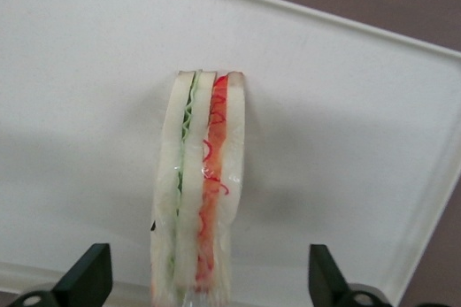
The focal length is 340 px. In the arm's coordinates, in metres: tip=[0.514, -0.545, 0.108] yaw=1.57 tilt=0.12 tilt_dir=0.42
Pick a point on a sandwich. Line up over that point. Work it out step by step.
Sandwich: at (202, 198)
Where the gripper would land: (213, 222)
Error right in the picture: about -0.006 m
Error up in the picture: about 0.012 m
Picture right, in the arm's axes = (cos(yaw), sin(yaw)) = (cos(1.57), sin(1.57)) = (0.001, 1.000)
Picture up, in the arm's axes = (-sin(yaw), cos(yaw)) = (-1.000, 0.001)
Move = error right * picture right + error up * picture up = -0.006 * (0.001, 1.000) + 0.012 * (-1.000, 0.001) = (-0.012, -0.006) m
New position = tip + move = (0.514, -0.545) + (-0.012, -0.006) = (0.502, -0.551) m
Length of the move = sqrt((-0.012)^2 + (-0.006)^2) = 0.013 m
Already lined up (within 0.02 m)? 0.013 < 0.02, so yes
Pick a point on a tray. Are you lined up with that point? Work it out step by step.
Tray: at (351, 126)
Where the gripper would land: (213, 222)
Error right in the picture: about 0.102 m
Error up in the picture: about 0.034 m
Picture right, in the arm's axes = (cos(yaw), sin(yaw)) = (cos(1.57), sin(1.57)) = (0.001, 1.000)
Picture up, in the arm's axes = (-sin(yaw), cos(yaw)) = (-1.000, 0.001)
Move = error right * picture right + error up * picture up = 0.102 * (0.001, 1.000) + 0.034 * (-1.000, 0.001) = (-0.034, 0.102) m
New position = tip + move = (0.514, -0.545) + (-0.034, 0.102) = (0.480, -0.443) m
Length of the move = sqrt((-0.034)^2 + 0.102^2) = 0.108 m
Lined up (within 0.02 m)? 0.108 >= 0.02, so no
